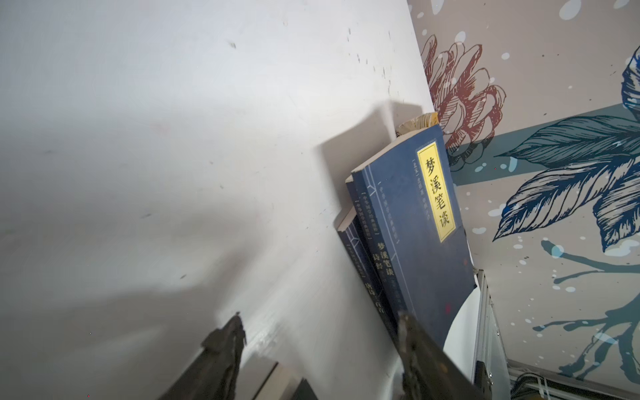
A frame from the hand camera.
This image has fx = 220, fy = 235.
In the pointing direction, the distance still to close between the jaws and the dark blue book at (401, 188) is 10.8cm.
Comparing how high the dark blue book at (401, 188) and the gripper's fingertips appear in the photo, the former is higher.
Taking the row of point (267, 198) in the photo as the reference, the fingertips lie below it.
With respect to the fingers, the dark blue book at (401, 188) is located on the right.
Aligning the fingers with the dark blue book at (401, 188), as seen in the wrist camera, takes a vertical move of 0.9cm up.
